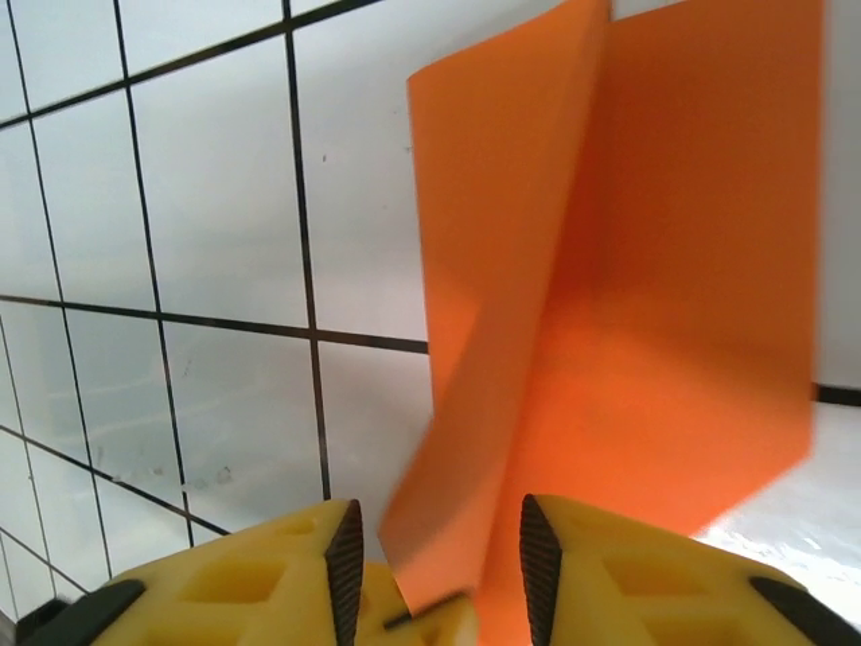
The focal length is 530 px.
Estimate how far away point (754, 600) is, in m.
0.058
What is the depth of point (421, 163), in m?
0.149
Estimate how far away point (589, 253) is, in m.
0.128
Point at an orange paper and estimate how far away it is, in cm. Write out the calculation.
Pixel: (616, 174)
Endpoints: (428, 314), (813, 327)
Apparent size = √((813 - 428)² + (327 - 314)²) = 385 px
True size ≈ 9.3 cm
Depth = focal length × true size / apparent size = 530 × 9.3 / 385 = 12.8 cm
